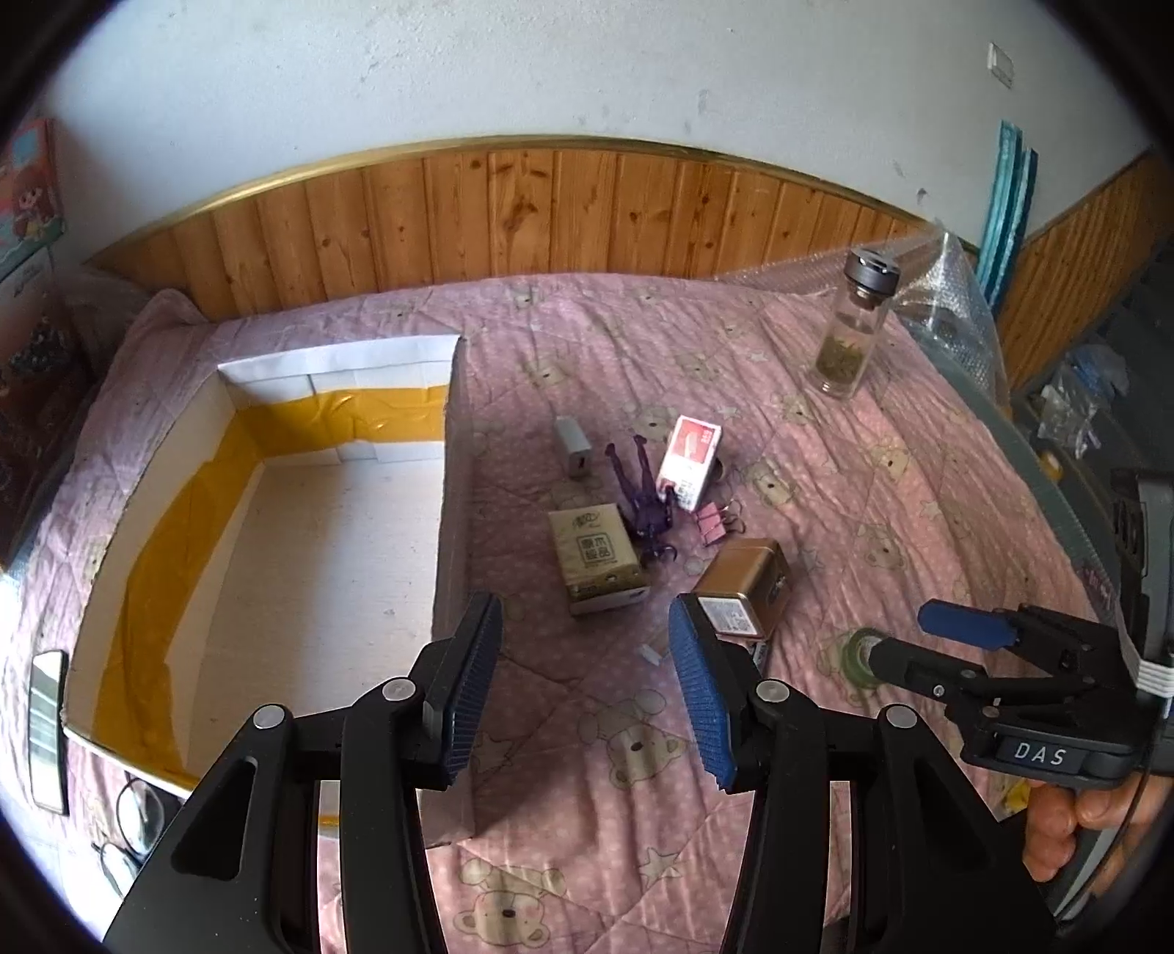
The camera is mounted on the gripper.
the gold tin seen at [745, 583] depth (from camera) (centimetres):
25.7
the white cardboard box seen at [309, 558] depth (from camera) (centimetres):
30.4
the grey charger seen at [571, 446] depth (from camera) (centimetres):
36.6
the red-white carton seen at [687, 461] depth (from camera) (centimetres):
34.9
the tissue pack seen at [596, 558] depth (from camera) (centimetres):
29.9
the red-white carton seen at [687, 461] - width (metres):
0.040
